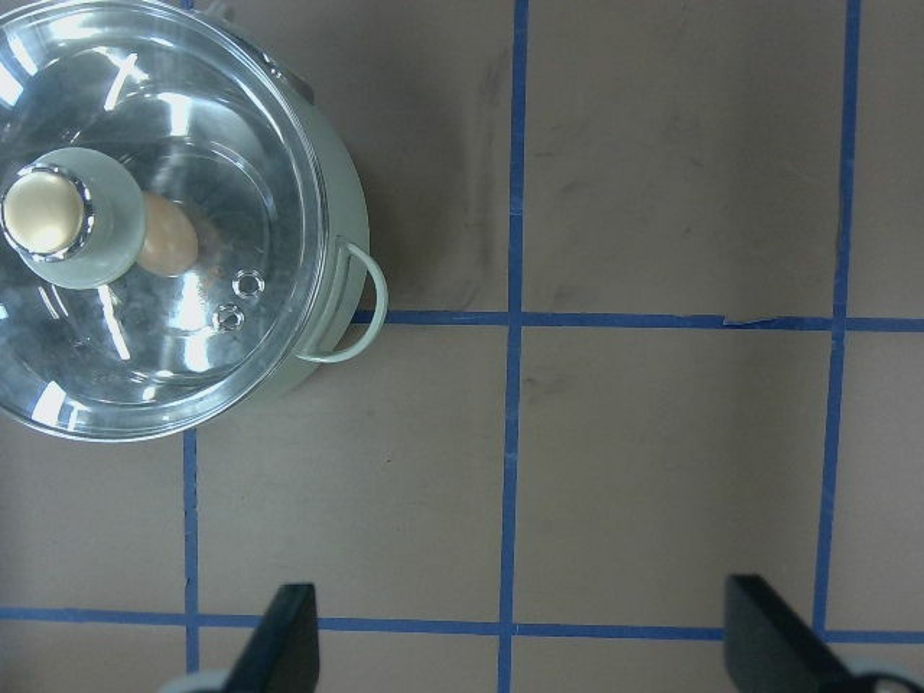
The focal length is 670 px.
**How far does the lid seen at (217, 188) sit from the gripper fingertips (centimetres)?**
My estimate: 37.9 centimeters.

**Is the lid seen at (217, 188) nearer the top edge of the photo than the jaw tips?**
Yes.

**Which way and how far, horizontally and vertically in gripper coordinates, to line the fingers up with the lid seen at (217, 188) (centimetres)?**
The gripper should go 18.0 centimeters left and 13.8 centimeters up.

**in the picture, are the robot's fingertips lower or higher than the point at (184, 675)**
In the picture, the robot's fingertips appear higher than the point at (184, 675).

